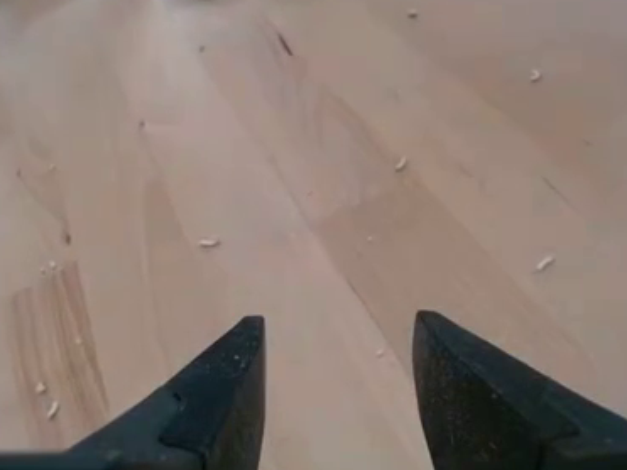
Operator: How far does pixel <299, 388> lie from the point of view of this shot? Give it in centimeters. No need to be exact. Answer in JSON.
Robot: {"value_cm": 17}
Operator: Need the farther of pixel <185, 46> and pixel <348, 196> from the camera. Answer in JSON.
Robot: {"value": "pixel <185, 46>"}
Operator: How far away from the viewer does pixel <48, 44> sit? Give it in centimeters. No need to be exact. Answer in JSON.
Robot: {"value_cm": 37}
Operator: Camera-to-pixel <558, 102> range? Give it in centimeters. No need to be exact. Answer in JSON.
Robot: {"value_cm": 23}
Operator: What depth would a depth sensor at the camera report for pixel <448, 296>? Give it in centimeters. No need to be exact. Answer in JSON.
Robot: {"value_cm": 18}
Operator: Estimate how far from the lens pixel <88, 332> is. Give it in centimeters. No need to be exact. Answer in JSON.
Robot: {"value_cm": 21}
